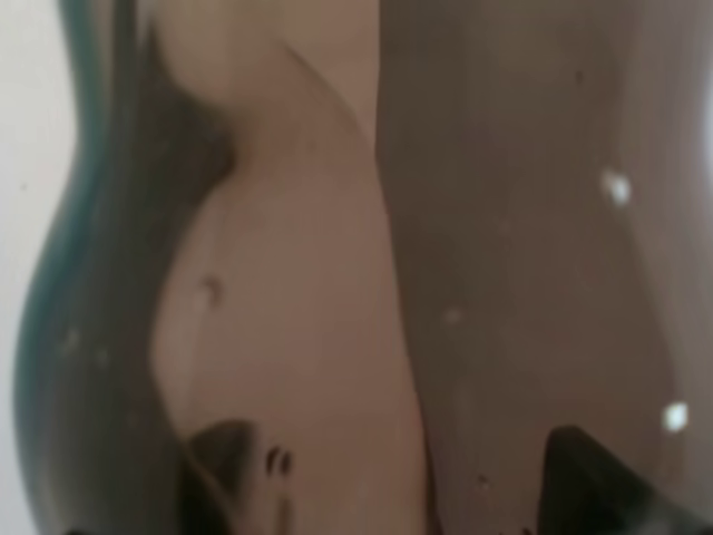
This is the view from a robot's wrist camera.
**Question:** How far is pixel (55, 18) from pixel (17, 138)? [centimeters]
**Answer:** It's about 3.4 cm.

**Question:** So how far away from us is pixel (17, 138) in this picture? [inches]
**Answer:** It's roughly 7.1 in from the lens.

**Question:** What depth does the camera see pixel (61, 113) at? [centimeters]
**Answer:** The depth is 19.0 cm.

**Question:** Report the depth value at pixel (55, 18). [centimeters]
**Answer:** Looks like 18.3 cm.

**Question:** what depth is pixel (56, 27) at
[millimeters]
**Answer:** About 184 mm.

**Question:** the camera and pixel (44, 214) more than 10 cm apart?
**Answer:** Yep

